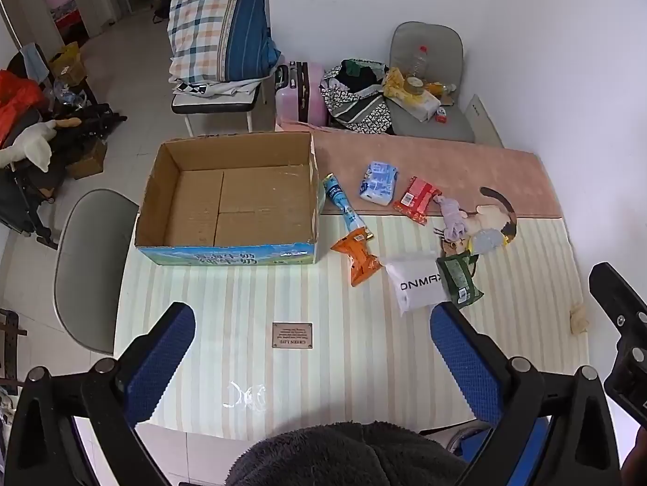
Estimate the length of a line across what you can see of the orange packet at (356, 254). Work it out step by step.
Physical span: about 9.3 cm
Edges: (346, 236), (369, 277)
Span in pixels = sqrt((369 - 346)^2 + (277 - 236)^2) = 47 px
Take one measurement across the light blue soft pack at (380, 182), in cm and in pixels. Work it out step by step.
Physical span: about 7.3 cm
Edges: (364, 177), (394, 187)
Span in pixels = sqrt((394 - 364)^2 + (187 - 177)^2) = 32 px
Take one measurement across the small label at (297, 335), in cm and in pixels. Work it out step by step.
Physical span: about 7.4 cm
Edges: (272, 335), (312, 336)
Span in pixels = sqrt((312 - 272)^2 + (336 - 335)^2) = 40 px
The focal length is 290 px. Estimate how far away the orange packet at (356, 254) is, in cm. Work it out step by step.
Distance = focal length * physical span / span in pixels = 290 * 9.3 / 47 = 57.4 cm
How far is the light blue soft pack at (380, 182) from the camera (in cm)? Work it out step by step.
Distance = focal length * physical span / span in pixels = 290 * 7.3 / 32 = 66.2 cm
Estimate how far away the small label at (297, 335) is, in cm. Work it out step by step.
Distance = focal length * physical span / span in pixels = 290 * 7.4 / 40 = 53.6 cm
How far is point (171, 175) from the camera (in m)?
0.61
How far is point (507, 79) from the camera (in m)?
0.87
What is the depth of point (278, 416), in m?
0.43
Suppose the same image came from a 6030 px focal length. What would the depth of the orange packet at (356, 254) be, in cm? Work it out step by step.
Distance = focal length * physical span / span in pixels = 6030 * 9.3 / 47 = 1193.2 cm
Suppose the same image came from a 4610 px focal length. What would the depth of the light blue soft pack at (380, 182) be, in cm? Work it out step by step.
Distance = focal length * physical span / span in pixels = 4610 * 7.3 / 32 = 1051.7 cm
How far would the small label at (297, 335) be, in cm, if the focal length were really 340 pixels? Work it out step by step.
Distance = focal length * physical span / span in pixels = 340 * 7.4 / 40 = 62.9 cm
